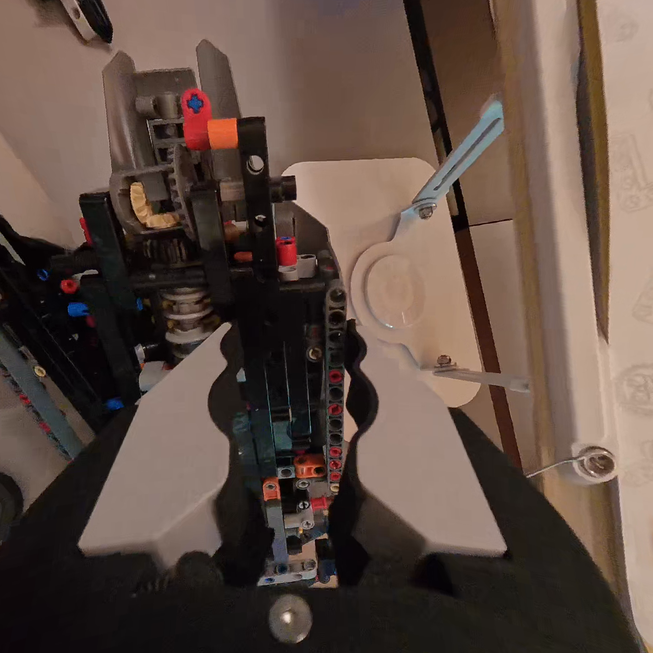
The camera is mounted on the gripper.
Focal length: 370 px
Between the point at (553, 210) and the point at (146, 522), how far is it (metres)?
0.16
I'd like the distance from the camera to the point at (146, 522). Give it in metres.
0.06
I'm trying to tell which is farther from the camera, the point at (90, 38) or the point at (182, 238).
point at (90, 38)
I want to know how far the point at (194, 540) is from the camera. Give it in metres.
0.06
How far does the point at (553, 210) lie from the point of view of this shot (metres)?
0.15
